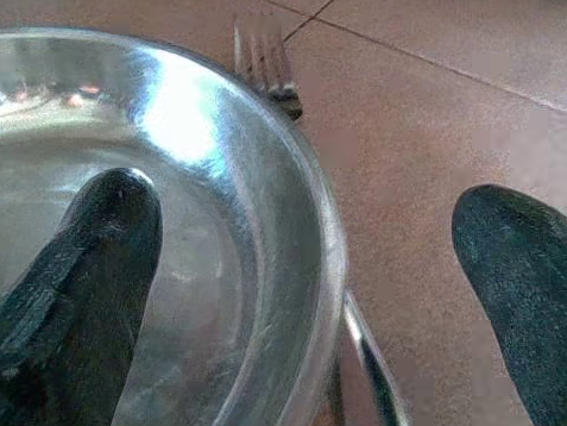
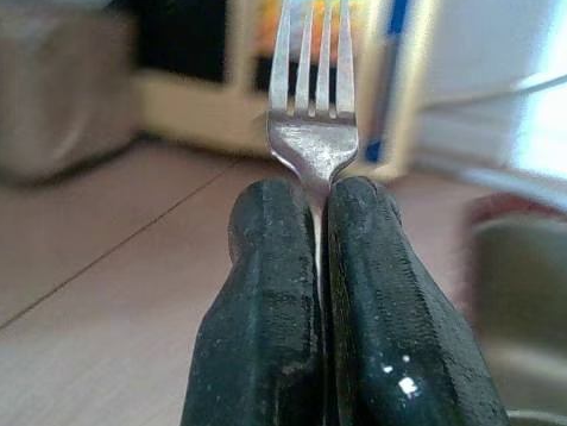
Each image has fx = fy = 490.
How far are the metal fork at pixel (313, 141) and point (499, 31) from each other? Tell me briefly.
They're about 38.4 cm apart.
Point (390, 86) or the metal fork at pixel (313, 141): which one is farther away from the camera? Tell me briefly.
The more distant is point (390, 86).
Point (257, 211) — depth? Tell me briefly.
I'd estimate 8.6 cm.
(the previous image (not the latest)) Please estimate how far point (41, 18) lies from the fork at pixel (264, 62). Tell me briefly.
They're about 11.1 cm apart.
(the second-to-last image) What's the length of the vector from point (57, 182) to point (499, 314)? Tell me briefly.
Estimated: 13.8 cm.
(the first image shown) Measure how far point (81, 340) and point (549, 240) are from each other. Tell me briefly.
roughly 7.1 cm
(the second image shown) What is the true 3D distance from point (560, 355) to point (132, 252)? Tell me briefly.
About 38.0 cm, straight-line.
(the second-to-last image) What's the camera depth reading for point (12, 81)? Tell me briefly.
About 15.9 cm.
